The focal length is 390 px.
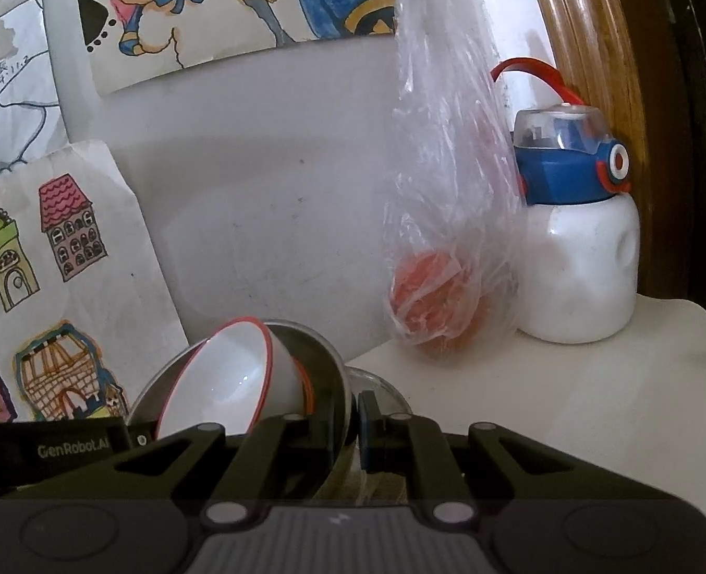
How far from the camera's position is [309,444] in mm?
93

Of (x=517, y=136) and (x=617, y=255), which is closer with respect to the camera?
(x=617, y=255)

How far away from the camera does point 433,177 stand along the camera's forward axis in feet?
0.68

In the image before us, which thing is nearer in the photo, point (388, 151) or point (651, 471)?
point (651, 471)

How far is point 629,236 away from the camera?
20.3cm

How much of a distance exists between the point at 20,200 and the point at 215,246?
14.0 cm

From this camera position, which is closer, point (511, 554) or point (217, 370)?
point (511, 554)

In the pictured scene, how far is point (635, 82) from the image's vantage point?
21.4 centimetres

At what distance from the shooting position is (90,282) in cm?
20.6

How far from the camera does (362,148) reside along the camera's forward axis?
274 mm

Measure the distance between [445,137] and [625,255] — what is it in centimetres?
14.2

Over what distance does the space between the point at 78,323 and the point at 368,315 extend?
217 mm

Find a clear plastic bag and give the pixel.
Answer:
[445,205]

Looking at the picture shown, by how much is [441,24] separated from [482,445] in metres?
0.21

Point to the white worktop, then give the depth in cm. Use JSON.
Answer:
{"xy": [570, 387], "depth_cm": 20.8}

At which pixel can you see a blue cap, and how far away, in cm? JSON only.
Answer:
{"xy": [560, 177], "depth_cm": 20.1}

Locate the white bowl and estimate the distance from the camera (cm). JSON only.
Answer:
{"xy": [227, 377], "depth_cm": 17.1}

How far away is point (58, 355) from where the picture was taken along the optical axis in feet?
0.66

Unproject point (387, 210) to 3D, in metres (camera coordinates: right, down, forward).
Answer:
(0.024, -0.053, 0.262)

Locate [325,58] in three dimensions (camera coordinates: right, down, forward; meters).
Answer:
(-0.018, -0.165, 0.243)

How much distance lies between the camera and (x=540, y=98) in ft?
0.92
